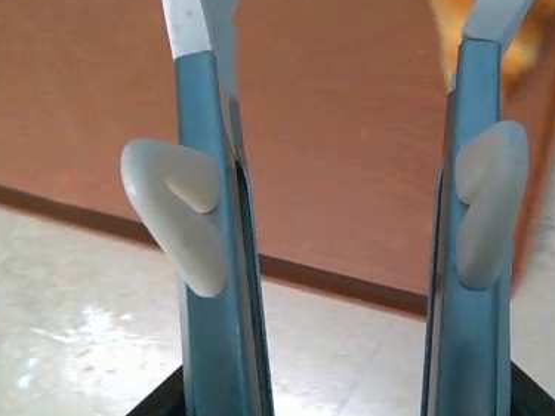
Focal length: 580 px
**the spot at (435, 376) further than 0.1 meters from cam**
no

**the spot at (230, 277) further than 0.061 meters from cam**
yes

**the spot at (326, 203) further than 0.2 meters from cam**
yes

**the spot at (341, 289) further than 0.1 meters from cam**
yes

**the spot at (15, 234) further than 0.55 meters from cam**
no

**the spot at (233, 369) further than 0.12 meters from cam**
no

